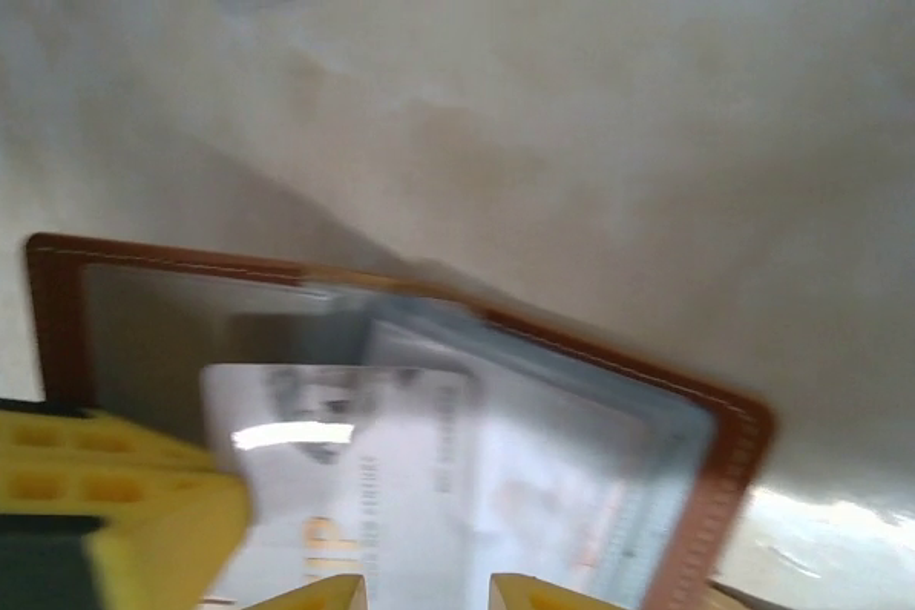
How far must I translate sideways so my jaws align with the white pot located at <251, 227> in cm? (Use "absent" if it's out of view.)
absent
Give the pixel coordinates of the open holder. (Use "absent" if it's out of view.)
<57, 307>
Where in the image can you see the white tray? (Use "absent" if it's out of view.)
absent
